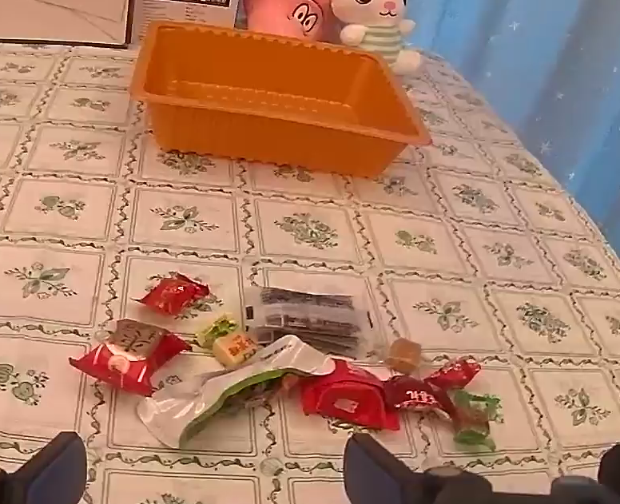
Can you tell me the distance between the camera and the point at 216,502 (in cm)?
29.9

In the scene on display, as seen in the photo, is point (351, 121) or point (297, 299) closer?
point (297, 299)

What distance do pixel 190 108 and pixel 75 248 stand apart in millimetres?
157

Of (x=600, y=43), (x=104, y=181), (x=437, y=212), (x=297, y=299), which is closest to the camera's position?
(x=297, y=299)

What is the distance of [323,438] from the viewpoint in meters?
0.350

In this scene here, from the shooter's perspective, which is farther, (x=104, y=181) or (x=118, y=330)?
(x=104, y=181)

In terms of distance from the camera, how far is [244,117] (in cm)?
51.2

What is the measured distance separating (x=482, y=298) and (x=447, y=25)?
0.696m

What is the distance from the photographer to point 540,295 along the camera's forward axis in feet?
1.720

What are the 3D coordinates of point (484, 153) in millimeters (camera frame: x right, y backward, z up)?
(219, -718, 123)

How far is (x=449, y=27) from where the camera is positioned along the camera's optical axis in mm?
1024

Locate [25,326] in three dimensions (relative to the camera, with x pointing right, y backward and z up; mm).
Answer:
(-183, -353, -47)

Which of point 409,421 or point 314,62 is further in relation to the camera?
point 314,62

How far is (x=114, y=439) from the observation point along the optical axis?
0.312 metres

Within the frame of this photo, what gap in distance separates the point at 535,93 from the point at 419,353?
869 millimetres

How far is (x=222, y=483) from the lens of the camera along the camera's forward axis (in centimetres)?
31.0

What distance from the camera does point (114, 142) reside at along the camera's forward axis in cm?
53.9

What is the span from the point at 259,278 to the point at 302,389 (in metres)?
0.114

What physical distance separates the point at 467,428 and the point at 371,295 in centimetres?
13.5

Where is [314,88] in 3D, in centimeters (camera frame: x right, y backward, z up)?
(0.9, -69.5, 19.5)

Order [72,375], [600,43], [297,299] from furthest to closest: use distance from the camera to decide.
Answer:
[600,43] → [297,299] → [72,375]

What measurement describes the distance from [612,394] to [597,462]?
8.1cm

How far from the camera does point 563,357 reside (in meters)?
0.468
